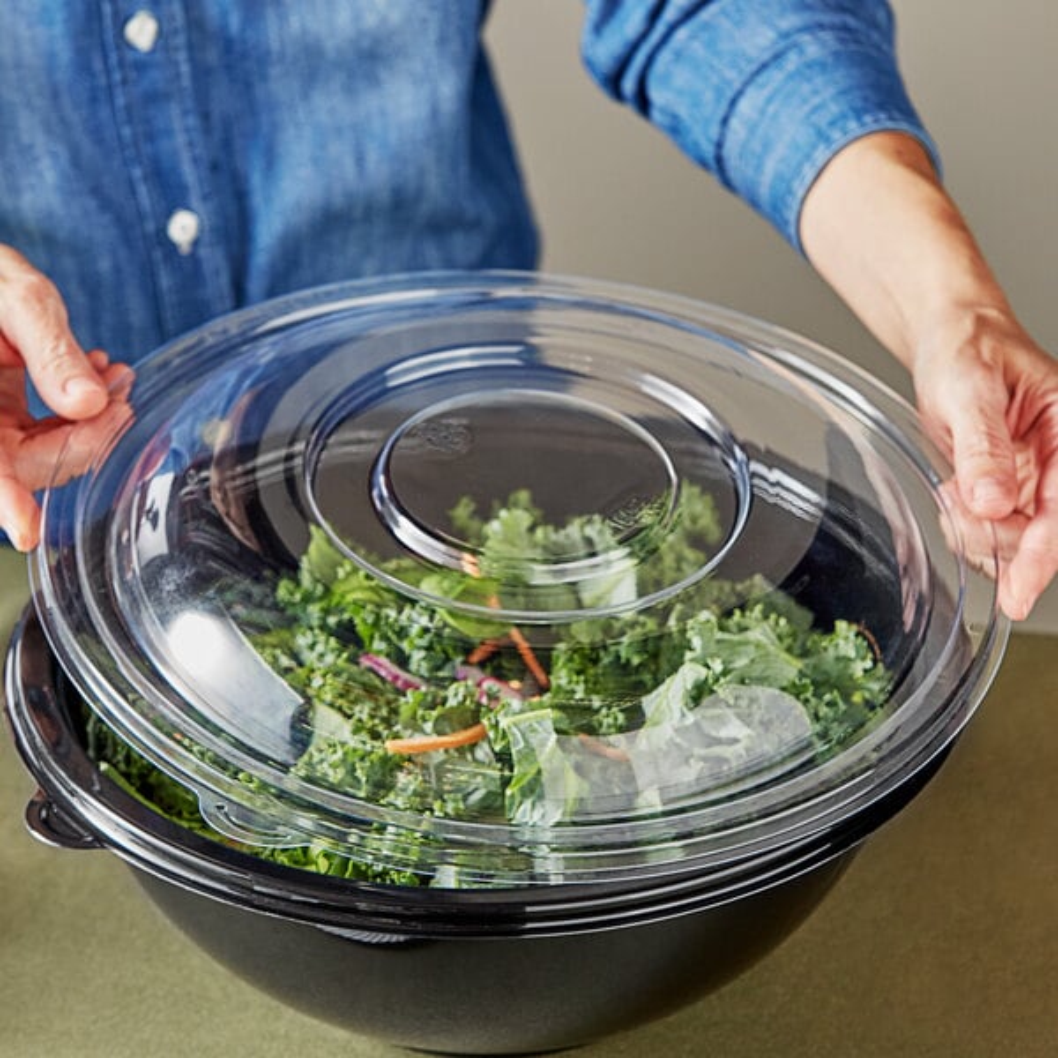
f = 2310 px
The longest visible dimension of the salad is 26.1 cm.
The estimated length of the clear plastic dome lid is 32.8 cm.
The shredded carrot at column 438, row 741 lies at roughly 74.3 cm from the camera.
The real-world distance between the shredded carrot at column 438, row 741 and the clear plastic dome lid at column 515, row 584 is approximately 6.8 cm.
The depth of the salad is 75.6 cm.
